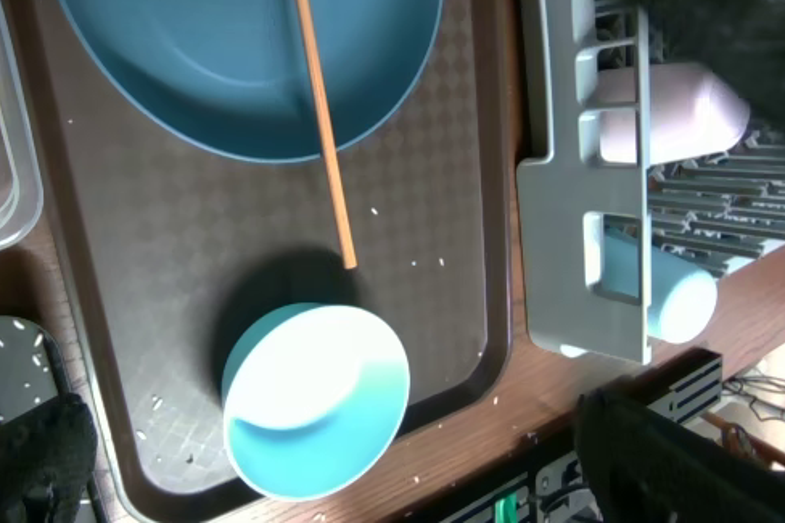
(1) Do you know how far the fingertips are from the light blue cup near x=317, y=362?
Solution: 25.6 centimetres.
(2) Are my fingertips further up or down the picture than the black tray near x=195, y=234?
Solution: Down.
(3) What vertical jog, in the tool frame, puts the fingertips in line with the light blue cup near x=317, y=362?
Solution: 15.7 centimetres down.
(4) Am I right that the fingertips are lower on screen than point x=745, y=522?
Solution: No.
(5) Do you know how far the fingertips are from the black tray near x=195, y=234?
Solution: 22.3 centimetres.
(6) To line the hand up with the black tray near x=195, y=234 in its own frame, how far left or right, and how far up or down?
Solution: 7.7 centimetres left, then 6.0 centimetres down.
